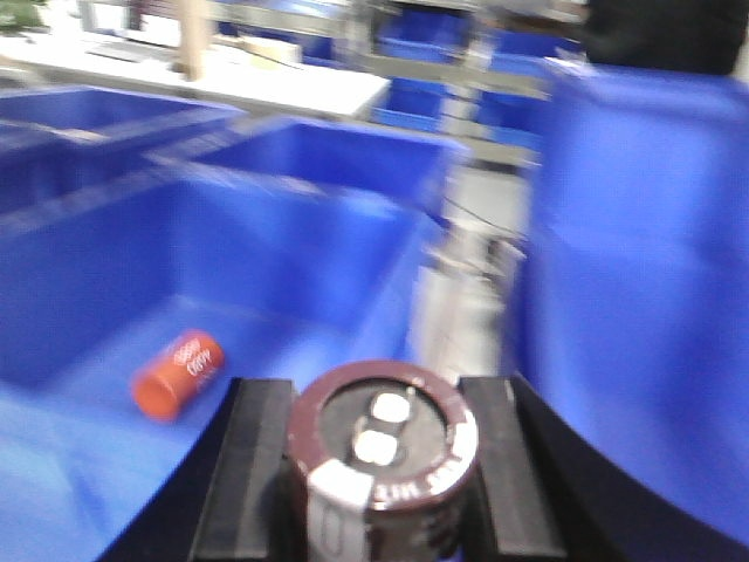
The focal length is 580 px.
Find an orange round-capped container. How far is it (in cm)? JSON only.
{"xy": [185, 365], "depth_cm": 49.9}
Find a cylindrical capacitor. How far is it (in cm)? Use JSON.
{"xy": [383, 436], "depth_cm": 9.2}
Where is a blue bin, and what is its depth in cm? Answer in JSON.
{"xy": [297, 278], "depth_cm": 64.8}
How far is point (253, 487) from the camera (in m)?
0.08
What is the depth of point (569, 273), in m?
0.57
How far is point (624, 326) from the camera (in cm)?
57.4
